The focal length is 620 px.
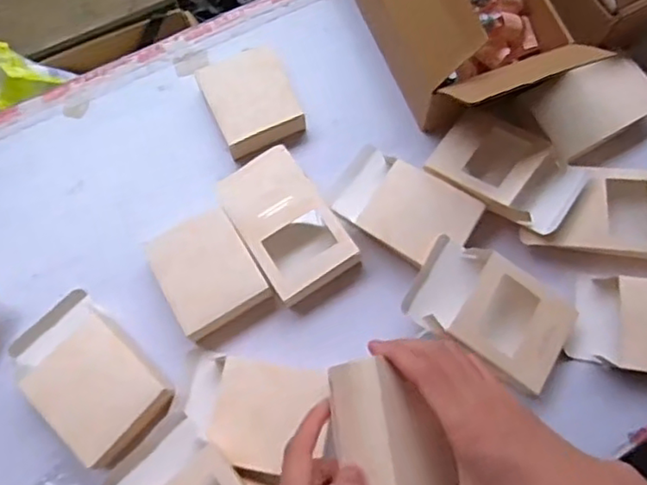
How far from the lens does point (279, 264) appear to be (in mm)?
626

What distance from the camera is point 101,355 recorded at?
603 mm

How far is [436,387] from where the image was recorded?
36.5cm

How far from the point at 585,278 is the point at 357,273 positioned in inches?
9.35

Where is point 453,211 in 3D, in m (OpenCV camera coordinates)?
(0.135, -0.032, 0.638)

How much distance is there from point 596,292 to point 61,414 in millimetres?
524

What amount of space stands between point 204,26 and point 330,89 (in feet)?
0.586

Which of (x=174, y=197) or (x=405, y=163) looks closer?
(x=405, y=163)

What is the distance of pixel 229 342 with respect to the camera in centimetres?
64.0

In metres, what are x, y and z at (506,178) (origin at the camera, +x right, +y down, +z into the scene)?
(0.185, -0.065, 0.613)

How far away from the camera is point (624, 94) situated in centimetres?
66.5

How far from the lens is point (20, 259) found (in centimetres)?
68.9

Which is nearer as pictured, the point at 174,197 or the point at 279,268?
the point at 279,268

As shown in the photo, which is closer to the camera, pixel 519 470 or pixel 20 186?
pixel 519 470

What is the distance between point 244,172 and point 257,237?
7.5 centimetres

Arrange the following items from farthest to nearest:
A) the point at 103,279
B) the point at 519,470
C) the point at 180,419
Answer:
the point at 103,279
the point at 180,419
the point at 519,470

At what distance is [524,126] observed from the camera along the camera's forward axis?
26.23 inches

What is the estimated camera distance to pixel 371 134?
69.8 centimetres

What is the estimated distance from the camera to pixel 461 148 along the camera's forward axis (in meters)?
0.646

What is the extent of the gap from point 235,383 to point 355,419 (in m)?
0.238

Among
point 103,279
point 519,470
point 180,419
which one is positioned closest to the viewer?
point 519,470

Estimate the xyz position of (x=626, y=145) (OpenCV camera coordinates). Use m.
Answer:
(0.349, -0.111, 0.689)

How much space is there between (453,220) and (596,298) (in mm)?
163
